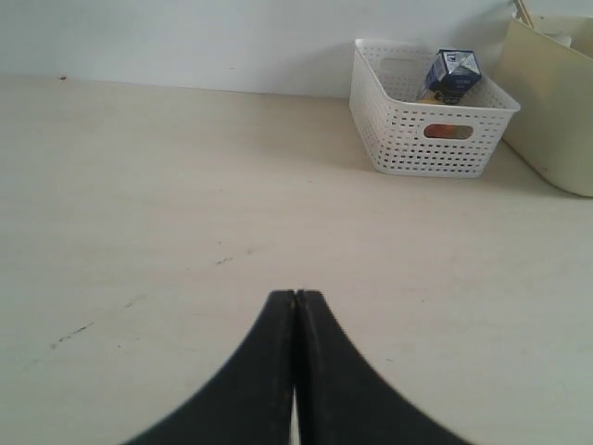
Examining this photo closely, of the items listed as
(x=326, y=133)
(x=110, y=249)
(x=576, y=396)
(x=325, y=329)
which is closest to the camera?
(x=325, y=329)

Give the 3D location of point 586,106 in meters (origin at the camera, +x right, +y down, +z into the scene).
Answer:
(0.304, -0.100, 0.480)

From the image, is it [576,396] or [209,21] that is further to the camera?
[209,21]

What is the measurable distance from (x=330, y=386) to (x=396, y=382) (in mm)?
250

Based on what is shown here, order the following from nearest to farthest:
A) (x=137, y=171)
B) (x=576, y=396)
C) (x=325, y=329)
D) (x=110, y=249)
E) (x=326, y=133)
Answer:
1. (x=325, y=329)
2. (x=576, y=396)
3. (x=110, y=249)
4. (x=137, y=171)
5. (x=326, y=133)

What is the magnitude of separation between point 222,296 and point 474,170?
32.9 centimetres

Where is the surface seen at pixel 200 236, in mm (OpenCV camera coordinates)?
(-82, 30, 396)

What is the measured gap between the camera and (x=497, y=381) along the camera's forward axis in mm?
309

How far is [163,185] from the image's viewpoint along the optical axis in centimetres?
45.4

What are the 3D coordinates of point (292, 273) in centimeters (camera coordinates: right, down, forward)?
(-0.2, 5.8, 37.2)

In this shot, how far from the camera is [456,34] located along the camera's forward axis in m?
0.632

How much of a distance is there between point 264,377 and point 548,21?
2.342ft

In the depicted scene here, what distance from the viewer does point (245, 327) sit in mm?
323

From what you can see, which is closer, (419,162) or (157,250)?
(157,250)

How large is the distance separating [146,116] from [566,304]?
489mm

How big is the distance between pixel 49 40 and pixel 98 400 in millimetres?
513

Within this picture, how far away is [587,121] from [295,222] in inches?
12.89

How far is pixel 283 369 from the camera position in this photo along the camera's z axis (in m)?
0.080

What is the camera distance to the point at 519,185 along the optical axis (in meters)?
0.525

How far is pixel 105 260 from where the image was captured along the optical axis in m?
0.364

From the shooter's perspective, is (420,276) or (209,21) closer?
(420,276)

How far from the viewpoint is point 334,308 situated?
346 millimetres

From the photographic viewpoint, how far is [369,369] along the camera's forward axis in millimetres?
80
